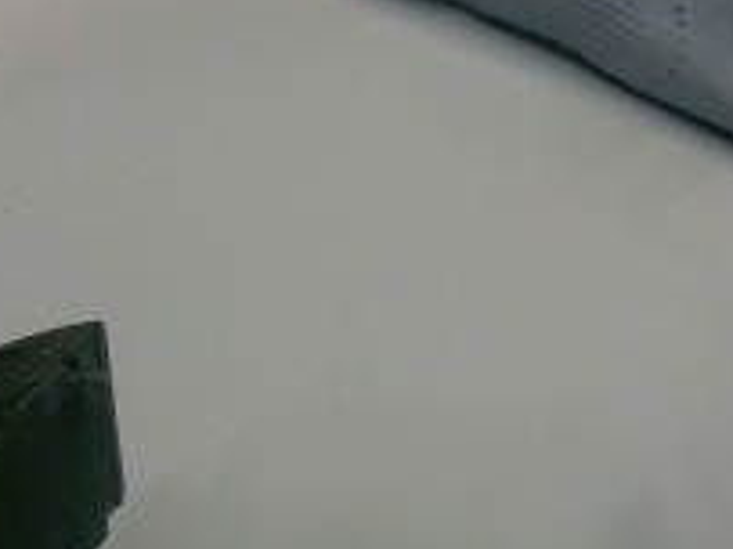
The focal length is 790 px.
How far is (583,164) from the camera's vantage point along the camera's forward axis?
0.869 ft

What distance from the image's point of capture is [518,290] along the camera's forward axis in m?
0.213

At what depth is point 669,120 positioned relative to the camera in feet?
0.957

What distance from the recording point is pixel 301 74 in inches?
11.81

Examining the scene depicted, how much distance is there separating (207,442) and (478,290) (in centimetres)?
8.4

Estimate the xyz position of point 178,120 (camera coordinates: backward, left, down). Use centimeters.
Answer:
(-26.9, 6.2, -5.0)

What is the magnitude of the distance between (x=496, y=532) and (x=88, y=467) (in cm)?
9.7

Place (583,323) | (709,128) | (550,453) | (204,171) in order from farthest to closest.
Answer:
(709,128), (204,171), (583,323), (550,453)

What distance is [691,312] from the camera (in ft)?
0.689

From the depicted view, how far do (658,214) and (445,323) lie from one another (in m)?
0.089

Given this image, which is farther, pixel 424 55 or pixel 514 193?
pixel 424 55

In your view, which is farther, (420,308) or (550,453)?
(420,308)

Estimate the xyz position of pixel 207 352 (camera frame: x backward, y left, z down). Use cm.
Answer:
(-19.0, 3.8, 1.9)

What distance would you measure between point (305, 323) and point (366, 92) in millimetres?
123

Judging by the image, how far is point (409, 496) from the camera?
0.161 m

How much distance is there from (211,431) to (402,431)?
0.042 metres

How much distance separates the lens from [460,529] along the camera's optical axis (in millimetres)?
155

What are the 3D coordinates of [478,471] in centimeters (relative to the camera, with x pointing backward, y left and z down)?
(-16.7, -2.4, 4.3)

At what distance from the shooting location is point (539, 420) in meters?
0.178

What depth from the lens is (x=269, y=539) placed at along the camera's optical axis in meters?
0.152

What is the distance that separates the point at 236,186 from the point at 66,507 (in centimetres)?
17.1

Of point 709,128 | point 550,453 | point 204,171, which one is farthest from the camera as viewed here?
point 709,128

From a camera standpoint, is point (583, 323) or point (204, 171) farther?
point (204, 171)
